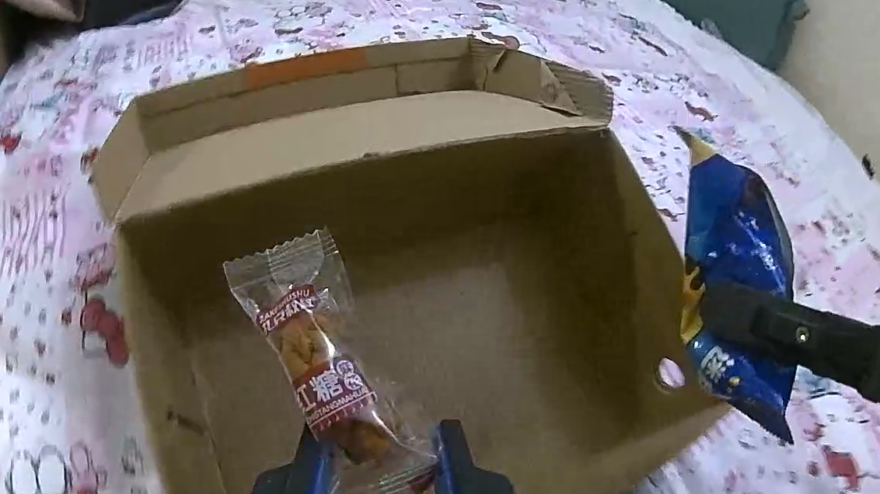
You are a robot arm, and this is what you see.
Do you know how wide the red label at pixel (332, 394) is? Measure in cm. 1.6cm
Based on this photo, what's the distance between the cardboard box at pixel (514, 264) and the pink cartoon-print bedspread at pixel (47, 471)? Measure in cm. 35.0cm
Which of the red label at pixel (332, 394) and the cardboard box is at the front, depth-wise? the red label
